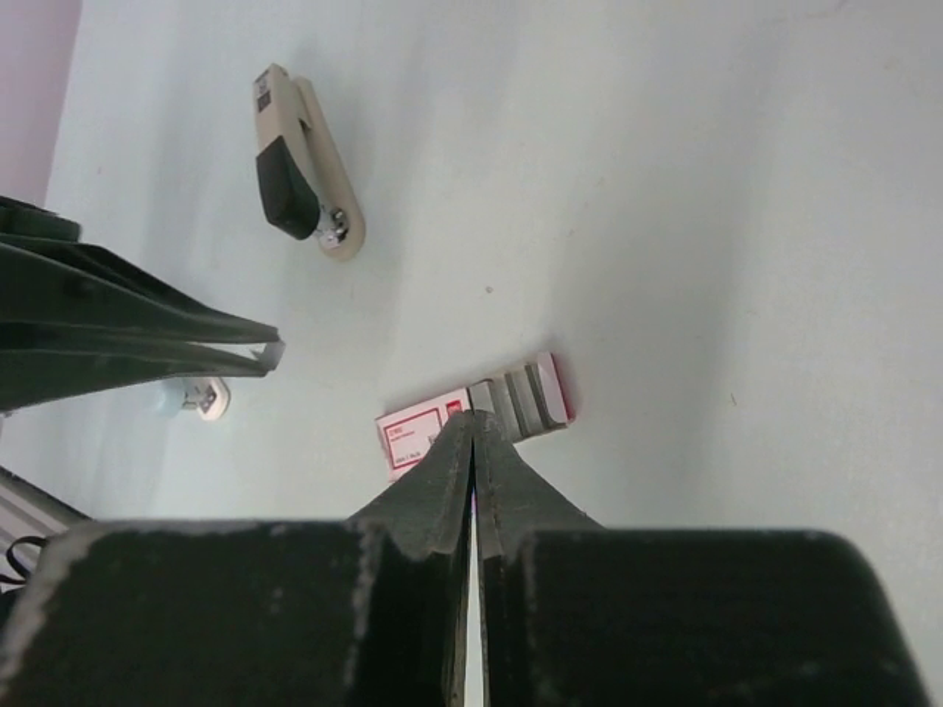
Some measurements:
1. How far ahead of your fingertips is the stapler, counting only the way the gripper faces?
~22.0 centimeters
2. What is the lateral distance, with direction, from the gripper tips to the stapler?
left 10.3 centimeters
